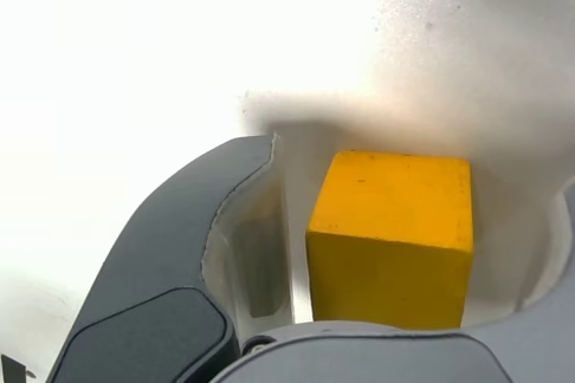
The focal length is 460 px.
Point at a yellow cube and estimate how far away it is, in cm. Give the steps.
Location: (389, 232)
Opposite edges: (306, 234), (472, 246)
Span in pixels = √((472 - 306)² + (246 - 234)²) = 166 px
Real span ≈ 3.9 cm
Distance = focal length · real span / span in pixels = 460 · 3.9 / 166 = 10.8 cm
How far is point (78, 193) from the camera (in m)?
0.20
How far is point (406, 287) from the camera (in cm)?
11.4
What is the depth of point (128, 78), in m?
0.16
